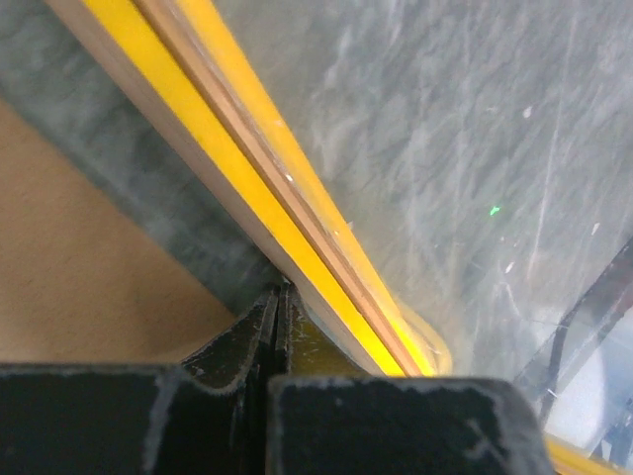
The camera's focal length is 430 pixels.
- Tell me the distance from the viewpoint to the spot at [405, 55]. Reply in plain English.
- 14.5 centimetres, roughly.
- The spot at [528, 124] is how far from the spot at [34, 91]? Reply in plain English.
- Roughly 20.2 centimetres.
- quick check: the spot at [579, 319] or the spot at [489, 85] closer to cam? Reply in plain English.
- The closer one is the spot at [489, 85].
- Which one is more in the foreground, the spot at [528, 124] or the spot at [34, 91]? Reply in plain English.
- Pretty sure it's the spot at [34, 91].
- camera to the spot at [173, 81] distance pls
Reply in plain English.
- It's roughly 9.7 centimetres from the lens.
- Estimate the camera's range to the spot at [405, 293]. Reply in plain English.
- The depth is 20.3 centimetres.
